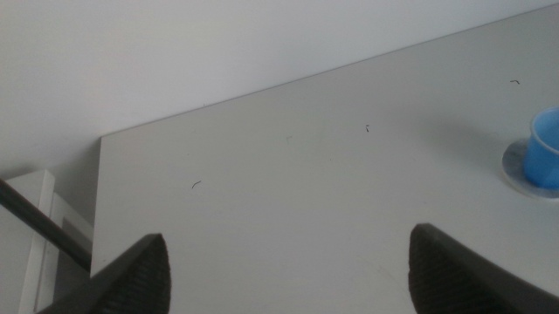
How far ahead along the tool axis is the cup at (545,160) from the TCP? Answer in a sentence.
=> In the pointing direction, the distance still to close between the jaws and the cup at (545,160) is 293 millimetres.
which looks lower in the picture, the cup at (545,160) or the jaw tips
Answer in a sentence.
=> In the picture, the jaw tips appear lower than the cup at (545,160).
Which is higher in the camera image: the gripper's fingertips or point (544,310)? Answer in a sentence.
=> In the camera image, the gripper's fingertips appear higher than point (544,310).
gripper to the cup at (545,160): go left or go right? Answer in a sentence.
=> To center on the cup at (545,160), the arm must translate right.
